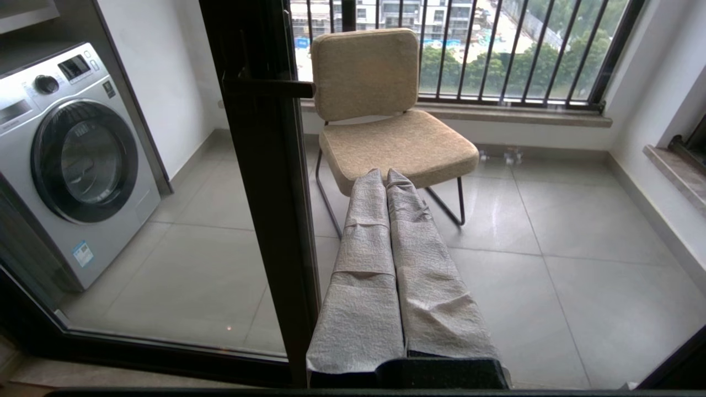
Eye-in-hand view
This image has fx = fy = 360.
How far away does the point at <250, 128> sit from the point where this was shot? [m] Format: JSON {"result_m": 0.52}
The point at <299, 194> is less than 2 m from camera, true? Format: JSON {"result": true}
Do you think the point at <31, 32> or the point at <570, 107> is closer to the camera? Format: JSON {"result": "point at <31, 32>"}
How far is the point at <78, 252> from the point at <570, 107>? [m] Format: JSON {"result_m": 2.52}
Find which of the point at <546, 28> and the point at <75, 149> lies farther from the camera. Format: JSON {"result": "point at <546, 28>"}
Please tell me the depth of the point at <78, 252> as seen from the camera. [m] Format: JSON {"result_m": 1.36}
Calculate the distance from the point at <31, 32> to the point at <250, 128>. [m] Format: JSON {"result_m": 1.44}
